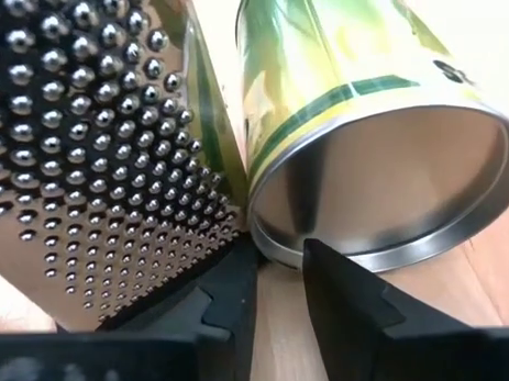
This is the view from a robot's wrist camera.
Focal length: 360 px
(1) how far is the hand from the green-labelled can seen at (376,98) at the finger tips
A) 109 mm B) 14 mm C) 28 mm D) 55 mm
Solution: D
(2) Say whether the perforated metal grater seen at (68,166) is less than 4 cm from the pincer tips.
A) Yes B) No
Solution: B
